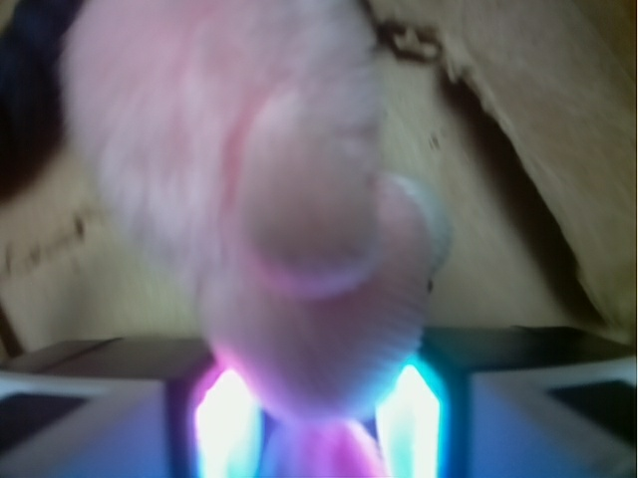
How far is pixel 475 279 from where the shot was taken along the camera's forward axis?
0.069m

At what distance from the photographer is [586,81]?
0.071m

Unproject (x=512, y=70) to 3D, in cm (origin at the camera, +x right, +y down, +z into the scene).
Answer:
(4.7, -3.9, 7.0)

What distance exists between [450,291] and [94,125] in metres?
0.082

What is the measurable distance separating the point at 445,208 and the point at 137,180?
6.5 centimetres

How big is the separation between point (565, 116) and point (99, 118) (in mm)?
100

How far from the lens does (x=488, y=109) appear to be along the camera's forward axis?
68 millimetres

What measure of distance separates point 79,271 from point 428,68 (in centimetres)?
8.5

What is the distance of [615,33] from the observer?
0.071 m

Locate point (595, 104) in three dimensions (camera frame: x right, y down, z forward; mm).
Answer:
(69, -33, 70)

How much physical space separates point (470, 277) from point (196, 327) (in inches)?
2.27

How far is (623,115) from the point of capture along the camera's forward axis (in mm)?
71

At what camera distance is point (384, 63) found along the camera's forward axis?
7.0 cm

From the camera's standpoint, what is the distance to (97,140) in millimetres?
65

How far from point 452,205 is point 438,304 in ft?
0.071

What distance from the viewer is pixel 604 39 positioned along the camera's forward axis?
0.072 meters

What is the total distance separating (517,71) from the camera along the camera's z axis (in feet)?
0.229

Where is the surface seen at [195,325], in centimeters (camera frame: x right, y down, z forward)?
(-2.1, 1.6, 6.5)
